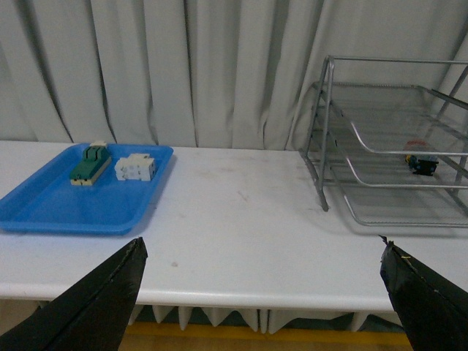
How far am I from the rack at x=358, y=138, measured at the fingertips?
38.8 cm
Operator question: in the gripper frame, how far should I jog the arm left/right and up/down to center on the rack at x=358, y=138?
right 17.9 cm, down 9.5 cm
